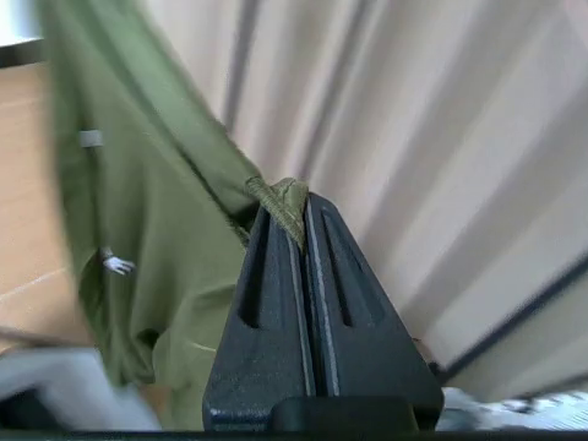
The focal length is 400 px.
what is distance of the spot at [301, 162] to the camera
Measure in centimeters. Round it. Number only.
110

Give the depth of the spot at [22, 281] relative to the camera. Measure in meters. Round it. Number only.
0.99

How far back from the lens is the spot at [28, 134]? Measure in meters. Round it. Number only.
1.29

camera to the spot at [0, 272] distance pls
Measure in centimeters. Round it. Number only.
99

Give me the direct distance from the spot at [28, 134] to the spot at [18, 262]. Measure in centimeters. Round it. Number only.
51

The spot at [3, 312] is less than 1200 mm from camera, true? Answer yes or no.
Yes.

